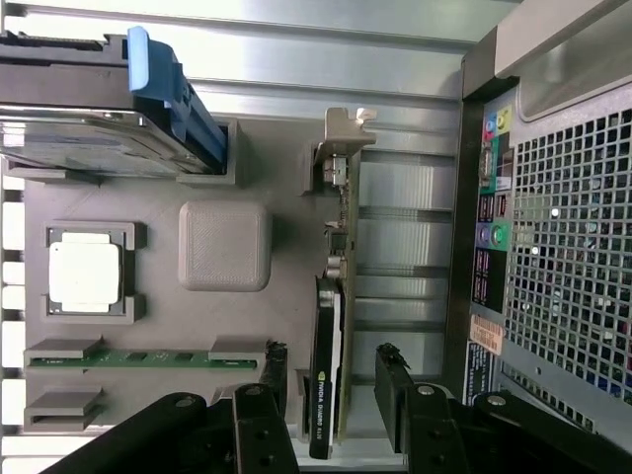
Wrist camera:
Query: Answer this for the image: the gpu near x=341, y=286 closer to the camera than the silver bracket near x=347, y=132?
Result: No
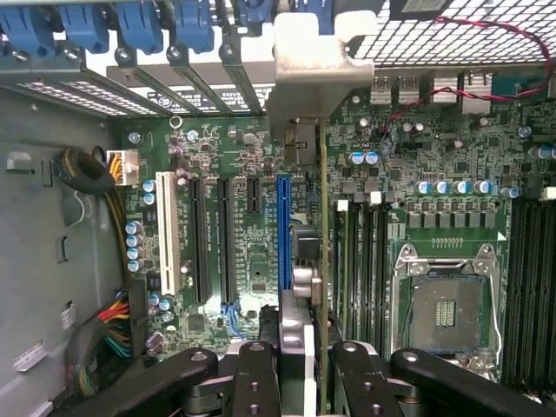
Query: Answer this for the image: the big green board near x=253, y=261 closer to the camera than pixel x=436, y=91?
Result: No
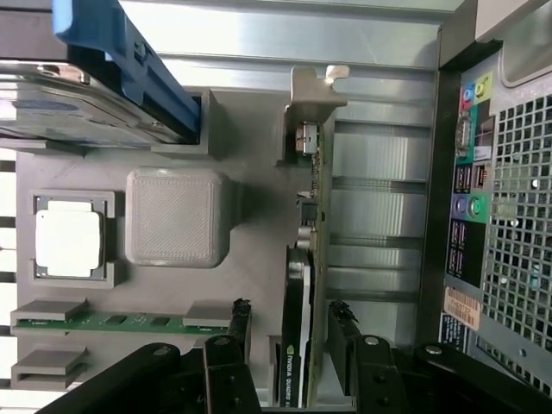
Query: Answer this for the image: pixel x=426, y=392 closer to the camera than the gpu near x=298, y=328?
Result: Yes
